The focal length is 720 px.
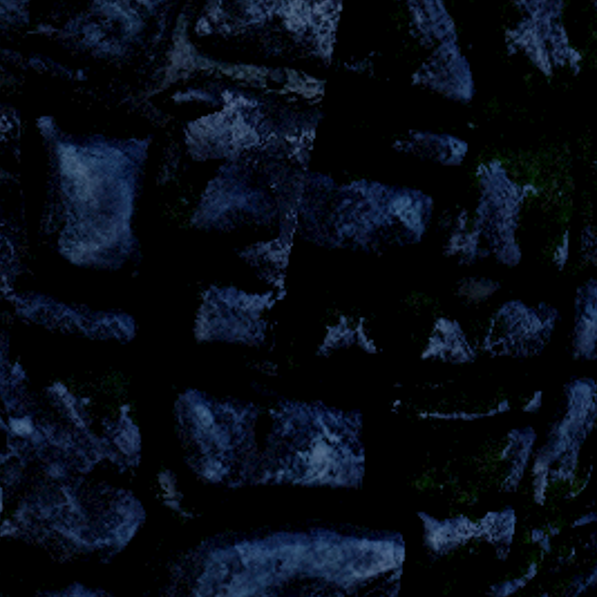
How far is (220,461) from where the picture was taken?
2.02 meters

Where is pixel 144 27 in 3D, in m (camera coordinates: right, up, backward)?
(-0.39, 0.68, -1.90)

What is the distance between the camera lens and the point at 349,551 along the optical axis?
225cm

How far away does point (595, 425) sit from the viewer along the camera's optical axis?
3.07 m

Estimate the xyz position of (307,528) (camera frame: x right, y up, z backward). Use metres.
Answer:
(0.03, -0.74, -2.21)

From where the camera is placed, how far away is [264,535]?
2.14m

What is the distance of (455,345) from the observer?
7.79 feet

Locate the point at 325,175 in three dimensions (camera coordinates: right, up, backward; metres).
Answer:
(0.08, 0.34, -2.13)

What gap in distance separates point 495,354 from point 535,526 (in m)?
0.90

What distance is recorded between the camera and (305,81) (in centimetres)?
193

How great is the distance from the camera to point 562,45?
252cm

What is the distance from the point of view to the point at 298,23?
1890 mm

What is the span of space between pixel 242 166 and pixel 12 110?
63 centimetres

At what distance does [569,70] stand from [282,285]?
1.32m

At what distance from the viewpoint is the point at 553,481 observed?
111 inches

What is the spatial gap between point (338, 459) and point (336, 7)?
4.17 ft
